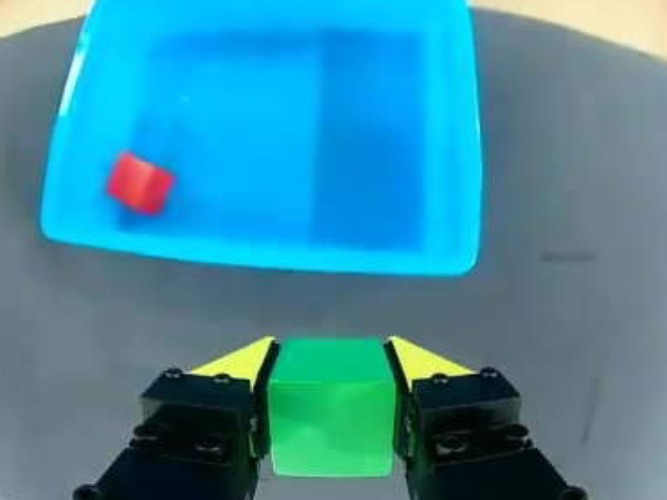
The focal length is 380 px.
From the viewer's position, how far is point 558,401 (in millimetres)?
222

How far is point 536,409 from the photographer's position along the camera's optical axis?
22.3 cm

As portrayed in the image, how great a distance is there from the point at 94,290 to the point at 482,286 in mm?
270

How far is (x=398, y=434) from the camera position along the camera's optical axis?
0.293ft

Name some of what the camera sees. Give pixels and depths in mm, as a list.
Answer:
- red cube [141,182]: 206 mm
- green cube [331,409]: 92 mm

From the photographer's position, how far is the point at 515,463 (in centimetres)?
6.1

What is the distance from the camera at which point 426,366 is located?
101 mm

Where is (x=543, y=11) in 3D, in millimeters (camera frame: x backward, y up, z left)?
(-920, 758, -689)

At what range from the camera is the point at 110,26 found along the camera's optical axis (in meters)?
0.18

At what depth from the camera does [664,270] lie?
21.9cm

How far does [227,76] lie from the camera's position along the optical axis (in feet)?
0.77

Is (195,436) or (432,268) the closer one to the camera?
(195,436)

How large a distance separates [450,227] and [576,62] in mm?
197

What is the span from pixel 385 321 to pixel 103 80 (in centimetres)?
23.5

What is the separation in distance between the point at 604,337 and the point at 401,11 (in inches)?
10.48

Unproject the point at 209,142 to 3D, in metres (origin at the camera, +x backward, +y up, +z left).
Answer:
(-0.235, 0.069, 0.082)

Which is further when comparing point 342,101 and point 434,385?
point 342,101

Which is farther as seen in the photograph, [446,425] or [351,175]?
[351,175]
